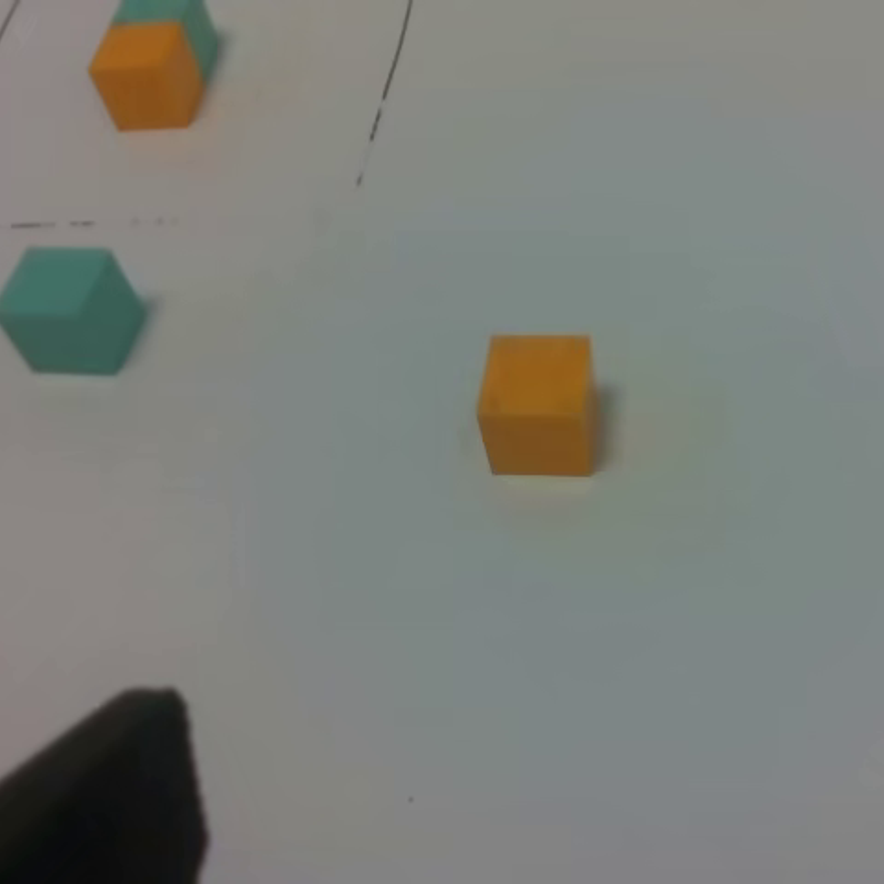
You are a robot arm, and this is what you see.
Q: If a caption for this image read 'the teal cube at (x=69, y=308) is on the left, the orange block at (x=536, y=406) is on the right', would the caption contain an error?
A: no
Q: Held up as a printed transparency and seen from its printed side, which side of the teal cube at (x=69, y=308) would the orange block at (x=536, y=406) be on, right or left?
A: right
